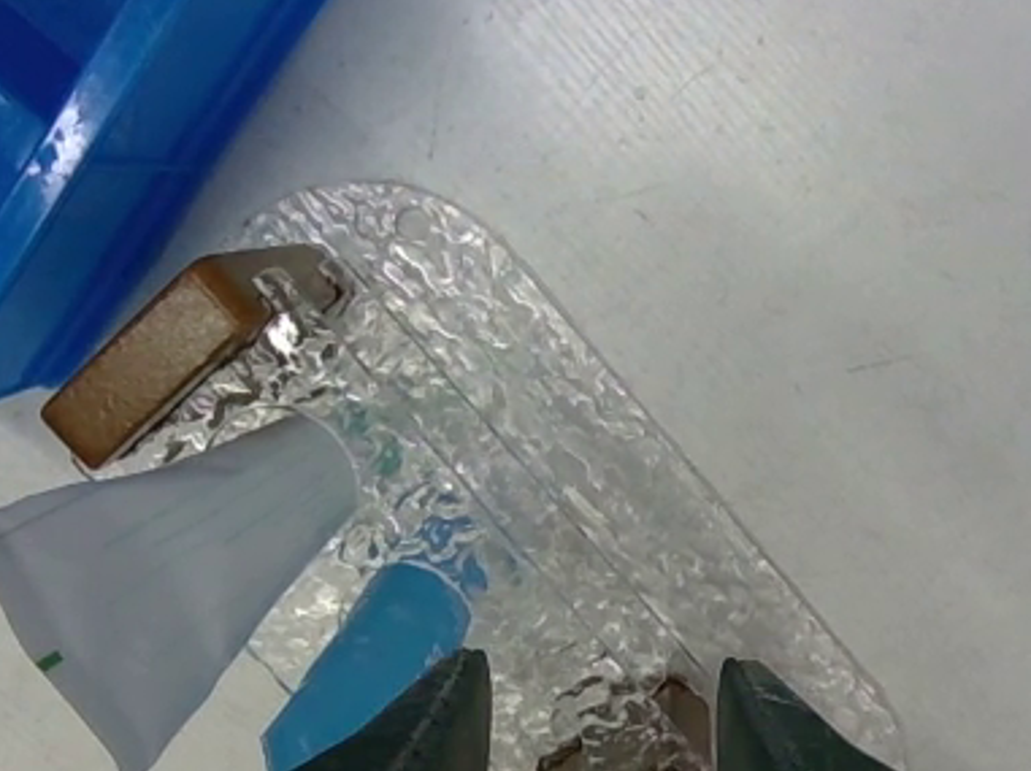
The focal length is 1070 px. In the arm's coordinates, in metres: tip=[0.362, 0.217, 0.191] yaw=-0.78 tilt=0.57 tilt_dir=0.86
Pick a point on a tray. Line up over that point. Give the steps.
Tray: at (575, 480)
Where the gripper would land: (635, 424)
Error right in the image ≈ -0.018 m
Error up in the image ≈ -0.017 m
Image right, in the arm's axes = (cos(yaw), sin(yaw)) = (cos(-0.78), sin(-0.78)) = (0.711, -0.703)
Image up, in the arm's axes = (-sin(yaw), cos(yaw)) = (0.703, 0.711)
Move = error right × image right + error up × image up = -0.018 × (0.711, -0.703) + (-0.017) × (0.703, 0.711) = (-0.025, 0.001) m
Goal = tip + move = (0.362, 0.217) + (-0.025, 0.001) = (0.337, 0.218) m
Length of the move = √((-0.025)² + 0.001²) = 0.025 m
Already lined up (within 0.02 m)? 0.025 ≥ 0.02, so no
